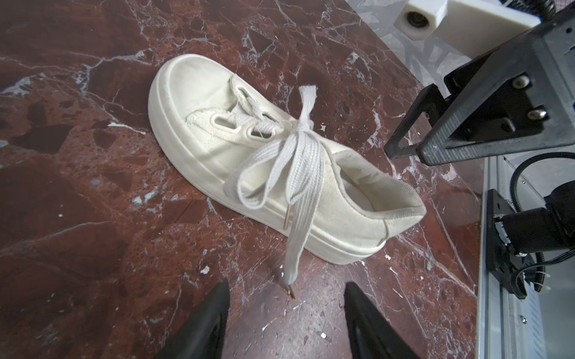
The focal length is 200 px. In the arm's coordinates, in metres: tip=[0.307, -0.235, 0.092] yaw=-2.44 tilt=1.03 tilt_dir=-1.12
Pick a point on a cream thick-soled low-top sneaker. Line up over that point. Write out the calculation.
Cream thick-soled low-top sneaker: at (252, 156)
Going straight down, the gripper lands at: (243, 298)
Offset right in the image: about -0.018 m (measured in the arm's xy plane; from this camera angle, the point appears right of the landing spot)
Offset up in the image: about 0.076 m
Image right, in the arm's axes = (cos(yaw), sin(yaw)) = (cos(-2.44), sin(-2.44)) = (-0.764, -0.645)
Image up, in the arm's axes = (-sin(yaw), cos(yaw)) = (0.645, -0.764)
Move = offset right * image right + offset up * image up = -0.018 * (-0.764, -0.645) + 0.076 * (0.645, -0.764) = (0.063, -0.046) m
Goal = tip + move = (0.307, -0.235) + (0.063, -0.046) = (0.370, -0.281) m
Distance to move = sqrt(0.063^2 + (-0.046)^2) = 0.078 m
Lined up before moving (within 0.02 m)? 0.078 >= 0.02, so no
